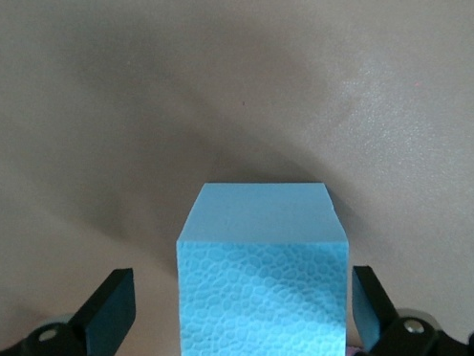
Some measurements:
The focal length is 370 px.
What horizontal-and-vertical displacement aligns the gripper with the light blue block at (262, 248)? Answer in a sentence.
=> To aim the arm at the light blue block at (262, 248), jog it 0.01 m to the right and 0.03 m up.
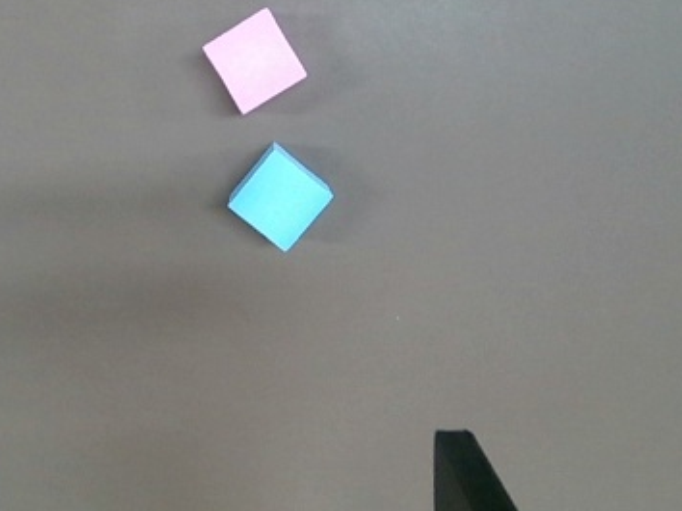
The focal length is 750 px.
What horizontal-and-vertical displacement aligns the gripper with the pink block at (253, 56)? Answer in a sentence.
=> To aim the arm at the pink block at (253, 56), jog it 0.01 m to the right and 0.10 m up.
